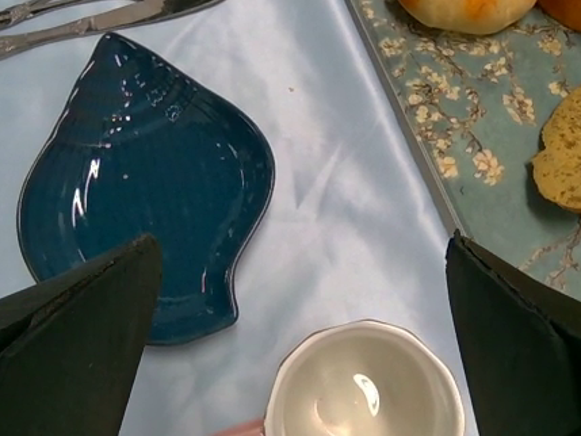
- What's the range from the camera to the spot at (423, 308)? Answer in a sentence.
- The distance from the camera to the spot at (423, 308) comes out to 33.8 cm.
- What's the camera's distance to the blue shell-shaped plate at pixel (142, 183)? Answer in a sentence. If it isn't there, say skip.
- The blue shell-shaped plate at pixel (142, 183) lies at roughly 35.5 cm from the camera.
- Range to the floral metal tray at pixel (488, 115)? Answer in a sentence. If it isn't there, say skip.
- Looking through the camera, the floral metal tray at pixel (488, 115) is about 37.2 cm away.
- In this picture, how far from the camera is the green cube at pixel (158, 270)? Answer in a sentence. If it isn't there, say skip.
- skip
